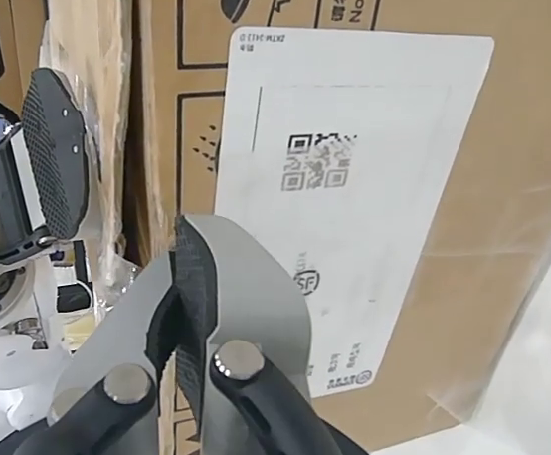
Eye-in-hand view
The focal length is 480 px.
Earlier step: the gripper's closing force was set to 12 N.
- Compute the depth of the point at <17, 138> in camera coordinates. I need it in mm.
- 177 millimetres
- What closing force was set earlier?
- The closing force was set to 12 N.
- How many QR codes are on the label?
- There is one QR code on the label.
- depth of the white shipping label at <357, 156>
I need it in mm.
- 134 millimetres
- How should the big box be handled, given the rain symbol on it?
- Keep it dry.
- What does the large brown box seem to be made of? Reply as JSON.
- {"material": "cardboard"}
